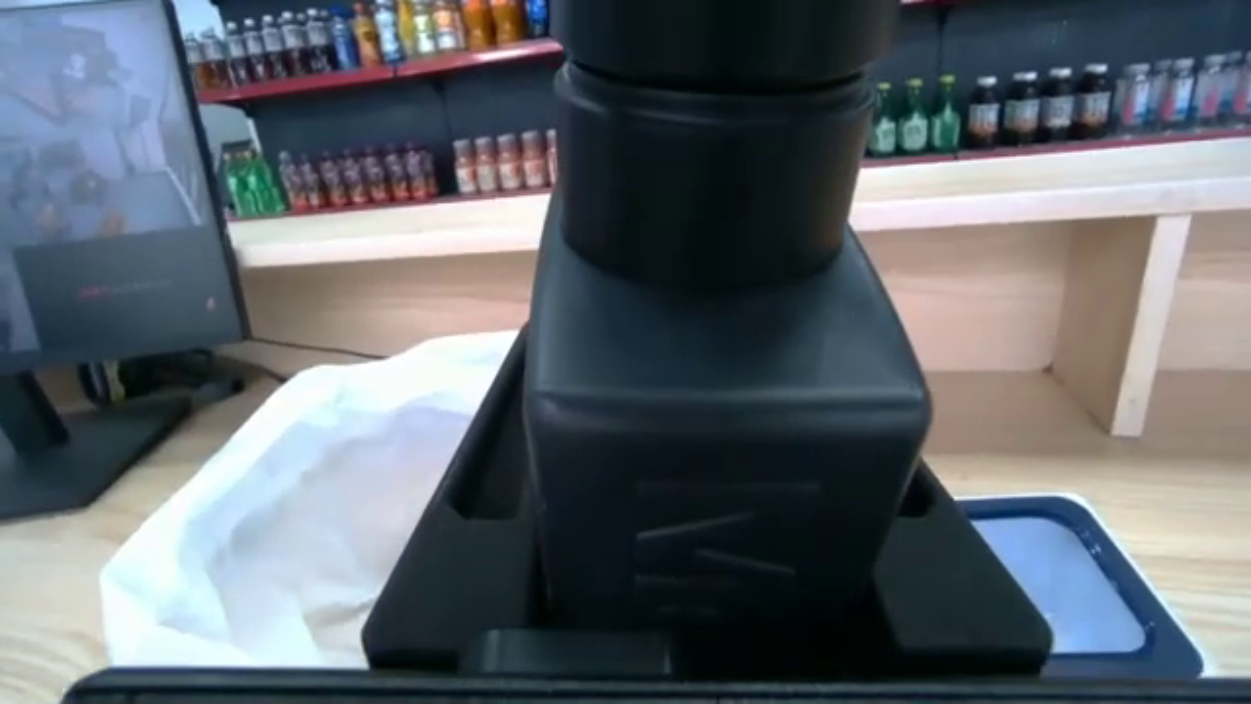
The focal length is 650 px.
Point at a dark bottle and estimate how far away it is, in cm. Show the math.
Location: (984, 100)
Endpoints: (981, 146), (988, 76)
Size in pixels = √((988 − 981)² + (146 − 76)²) = 70 px
Actual size ≈ 16.9 cm
Depth = focal length × actual size / size in pixels = 650 × 16.9 / 70 = 156.9 cm
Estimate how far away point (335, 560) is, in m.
0.38
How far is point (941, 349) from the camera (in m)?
0.55
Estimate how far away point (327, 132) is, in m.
2.11
